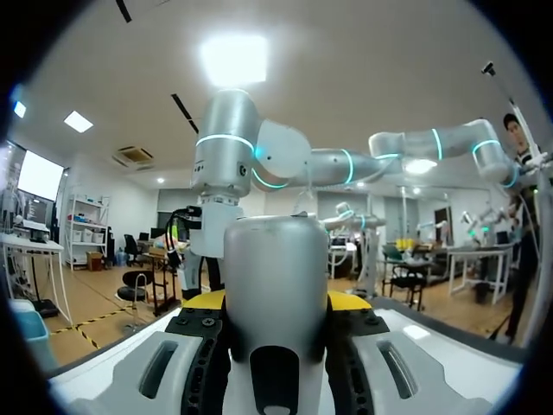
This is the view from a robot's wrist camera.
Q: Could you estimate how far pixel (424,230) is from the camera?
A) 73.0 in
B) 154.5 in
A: B)
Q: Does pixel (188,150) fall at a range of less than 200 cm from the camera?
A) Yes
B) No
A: B)
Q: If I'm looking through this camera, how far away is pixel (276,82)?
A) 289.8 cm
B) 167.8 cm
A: B)
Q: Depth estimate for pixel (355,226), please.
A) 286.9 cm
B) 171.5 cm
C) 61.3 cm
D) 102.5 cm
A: B)
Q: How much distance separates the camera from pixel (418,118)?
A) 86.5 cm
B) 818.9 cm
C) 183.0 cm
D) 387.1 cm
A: C)
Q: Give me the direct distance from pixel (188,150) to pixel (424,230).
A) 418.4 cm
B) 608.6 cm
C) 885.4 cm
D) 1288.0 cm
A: B)
